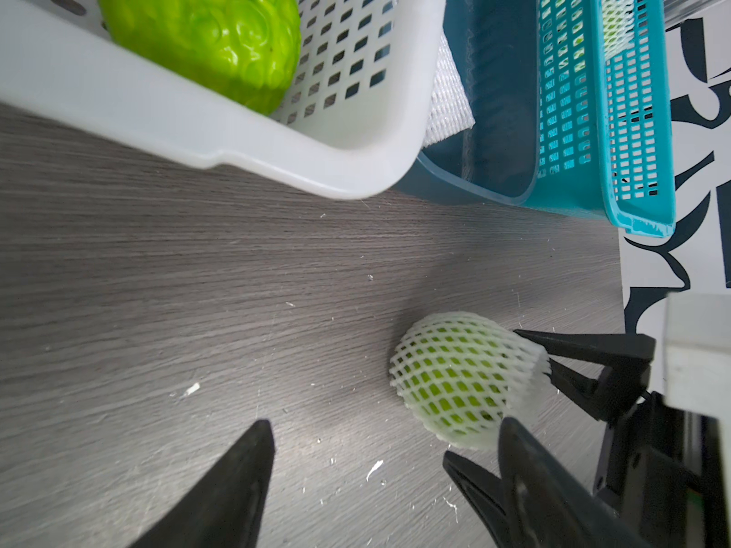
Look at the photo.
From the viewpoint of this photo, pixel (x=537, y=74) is 23.8 cm away.
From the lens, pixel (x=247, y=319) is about 17.3 cm away.
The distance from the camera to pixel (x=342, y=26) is 14.2 cm.
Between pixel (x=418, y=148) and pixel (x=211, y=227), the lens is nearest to pixel (x=418, y=148).
